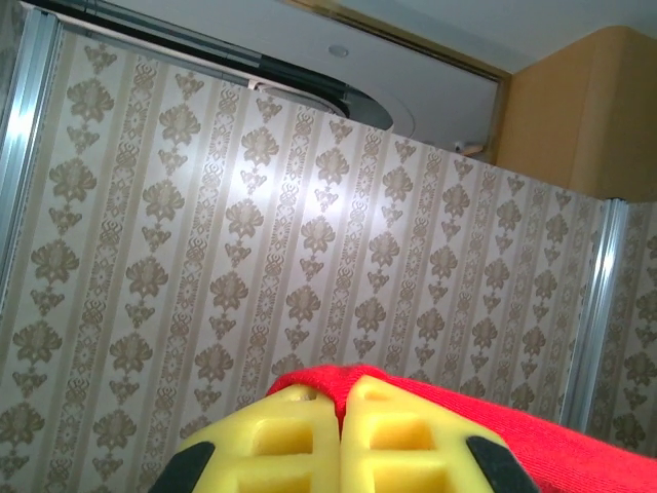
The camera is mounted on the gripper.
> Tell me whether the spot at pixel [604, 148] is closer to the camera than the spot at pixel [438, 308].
no
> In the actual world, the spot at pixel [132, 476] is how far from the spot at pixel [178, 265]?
37.9 centimetres
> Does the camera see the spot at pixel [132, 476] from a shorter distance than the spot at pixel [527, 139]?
yes
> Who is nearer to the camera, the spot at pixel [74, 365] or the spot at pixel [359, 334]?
the spot at pixel [74, 365]
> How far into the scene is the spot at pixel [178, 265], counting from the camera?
70.2 centimetres
